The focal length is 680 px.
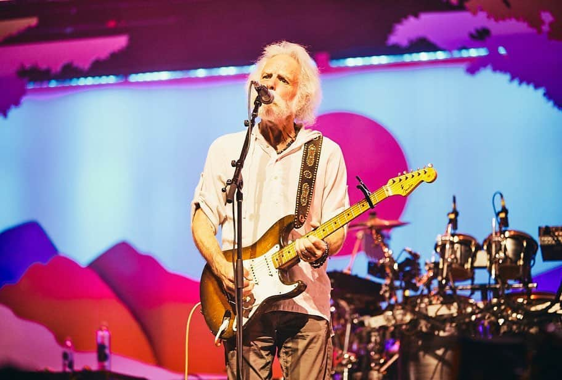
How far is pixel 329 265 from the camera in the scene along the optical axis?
7.84 metres

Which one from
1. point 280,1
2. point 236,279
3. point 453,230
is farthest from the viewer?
point 280,1

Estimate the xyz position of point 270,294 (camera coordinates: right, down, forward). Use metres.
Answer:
(-0.05, 0.53, 3.40)

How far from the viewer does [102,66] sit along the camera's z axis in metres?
8.38

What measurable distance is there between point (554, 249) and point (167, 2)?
5.29 meters

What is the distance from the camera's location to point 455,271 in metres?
6.87

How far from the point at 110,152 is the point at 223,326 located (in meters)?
5.19

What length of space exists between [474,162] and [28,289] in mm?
5444

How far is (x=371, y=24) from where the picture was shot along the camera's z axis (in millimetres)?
7906

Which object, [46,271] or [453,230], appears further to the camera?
[46,271]

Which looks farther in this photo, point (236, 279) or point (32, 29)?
point (32, 29)

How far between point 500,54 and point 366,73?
150 cm

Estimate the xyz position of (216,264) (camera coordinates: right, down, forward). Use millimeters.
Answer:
(-331, 383, 3471)

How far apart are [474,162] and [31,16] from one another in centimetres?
572

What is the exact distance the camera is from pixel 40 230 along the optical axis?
8180 millimetres

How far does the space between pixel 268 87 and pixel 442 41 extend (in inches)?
173

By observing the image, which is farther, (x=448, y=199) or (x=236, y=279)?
(x=448, y=199)

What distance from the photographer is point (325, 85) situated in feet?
25.8

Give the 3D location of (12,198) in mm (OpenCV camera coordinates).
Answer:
(-3310, 99, 8312)

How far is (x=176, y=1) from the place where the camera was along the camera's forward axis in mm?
8312

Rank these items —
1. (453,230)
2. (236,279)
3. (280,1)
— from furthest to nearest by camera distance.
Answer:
1. (280,1)
2. (453,230)
3. (236,279)

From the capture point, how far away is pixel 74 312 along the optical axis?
7961 mm

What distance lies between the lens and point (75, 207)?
8164 millimetres
